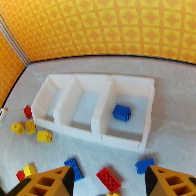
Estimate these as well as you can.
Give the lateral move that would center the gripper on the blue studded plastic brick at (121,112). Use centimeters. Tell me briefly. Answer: My estimate is 3.7 centimetres to the right.
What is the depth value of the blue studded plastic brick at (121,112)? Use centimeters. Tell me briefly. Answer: 33.5 centimetres from the camera.
